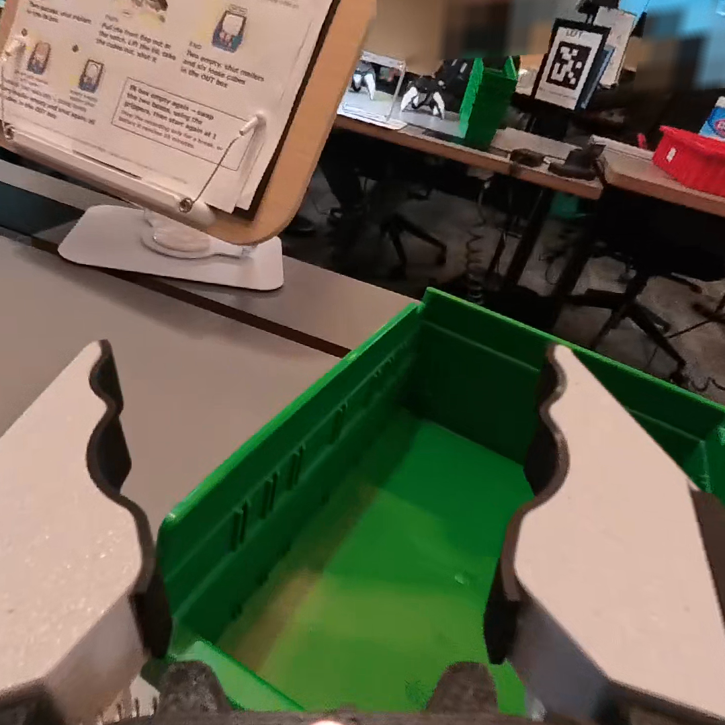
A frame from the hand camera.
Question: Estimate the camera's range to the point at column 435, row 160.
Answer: 1.714 m

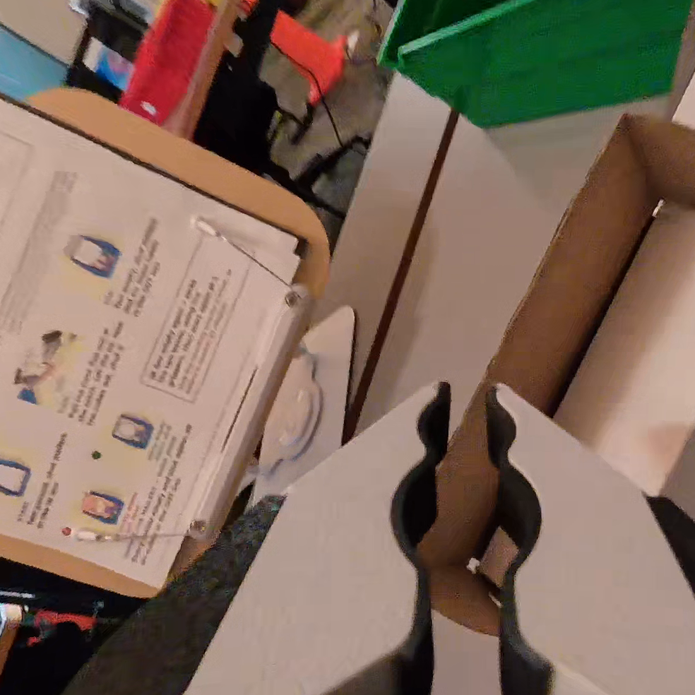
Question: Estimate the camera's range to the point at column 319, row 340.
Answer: 0.655 m

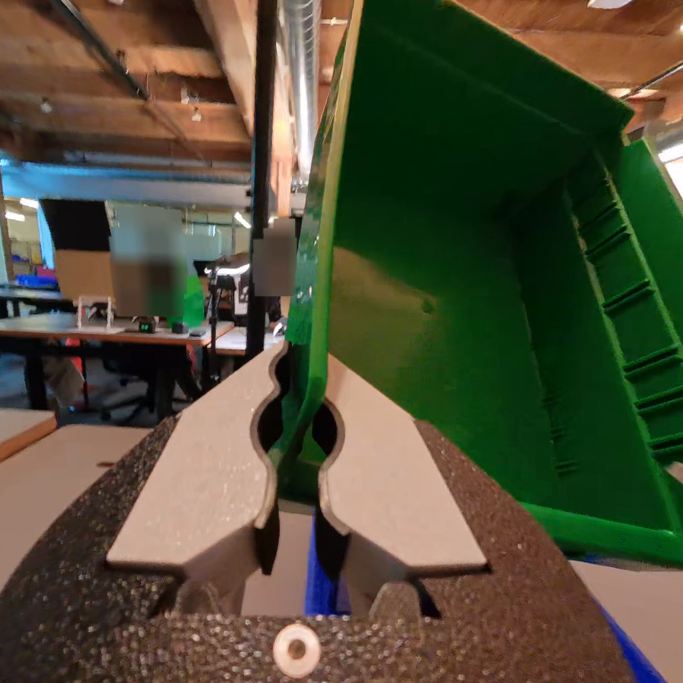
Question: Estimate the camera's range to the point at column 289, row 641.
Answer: 0.047 m

